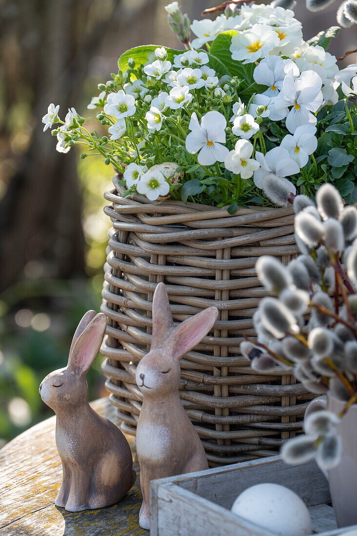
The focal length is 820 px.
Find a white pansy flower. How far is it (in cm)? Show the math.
Location: (300, 99)
Endpoints: (289, 131), (309, 70)
Size in pixels = sqrt((309 - 289)^2 + (131 - 70)^2) = 64 px
True size ≈ 5.7 cm
Distance from the camera = focal length * true size / size in pixels = 820 * 5.7 / 64 = 73.0 cm
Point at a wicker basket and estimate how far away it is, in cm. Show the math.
Location: (193, 287)
Endpoints: (116, 176), (247, 459)
Size in pixels = sqrt((247 - 116)^2 + (459 - 176)^2) = 312 px
True size ≈ 28.8 cm
Distance from the camera = focal length * true size / size in pixels = 820 * 28.8 / 312 = 75.7 cm
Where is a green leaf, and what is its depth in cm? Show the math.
Location: (143, 55)
Endpoints: (117, 60), (184, 50)
Size in pixels = sqrt((184 - 117)^2 + (60 - 50)^2) = 68 px
True size ≈ 7.0 cm
Distance from the camera = focal length * true size / size in pixels = 820 * 7.0 / 68 = 84.4 cm
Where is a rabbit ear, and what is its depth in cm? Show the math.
Location: (161, 316)
Endpoints: (160, 346), (161, 282)
Size in pixels = sqrt((161 - 160)^2 + (346 - 282)^2) = 64 px
True size ≈ 5.4 cm
Distance from the camera = focal length * true size / size in pixels = 820 * 5.4 / 64 = 69.2 cm
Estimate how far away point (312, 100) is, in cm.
72.6
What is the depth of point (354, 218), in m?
0.597
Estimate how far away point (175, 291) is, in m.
0.754
